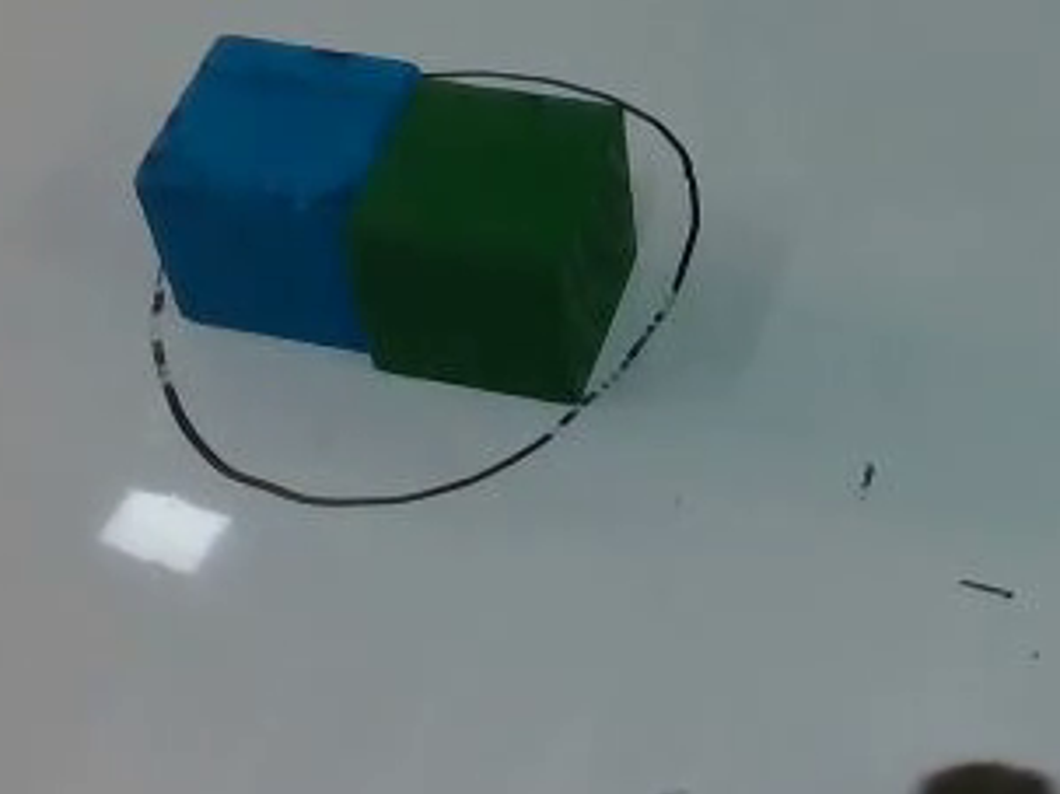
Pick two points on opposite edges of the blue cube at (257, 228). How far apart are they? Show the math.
Actual size ≈ 6.4 cm
Endpoints: (239, 326), (293, 48)
Size in pixels = sqrt((293 - 239)^2 + (326 - 48)^2) = 283 px
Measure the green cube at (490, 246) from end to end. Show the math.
Actual size ≈ 6.5 cm
Endpoints: (468, 383), (516, 93)
Size in pixels = sqrt((516 - 468)^2 + (383 - 93)^2) = 294 px
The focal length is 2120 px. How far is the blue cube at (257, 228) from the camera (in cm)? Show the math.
Depth = focal length * actual size / size in pixels = 2120 * 6.4 / 283 = 47.9 cm
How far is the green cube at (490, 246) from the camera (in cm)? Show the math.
Depth = focal length * actual size / size in pixels = 2120 * 6.5 / 294 = 46.9 cm
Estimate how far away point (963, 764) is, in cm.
40.9
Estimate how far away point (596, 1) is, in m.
0.571
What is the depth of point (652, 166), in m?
0.527
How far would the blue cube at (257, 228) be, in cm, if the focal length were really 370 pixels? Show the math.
Depth = focal length * actual size / size in pixels = 370 * 6.4 / 283 = 8.4 cm
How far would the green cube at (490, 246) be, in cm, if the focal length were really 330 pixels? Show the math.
Depth = focal length * actual size / size in pixels = 330 * 6.5 / 294 = 7.3 cm
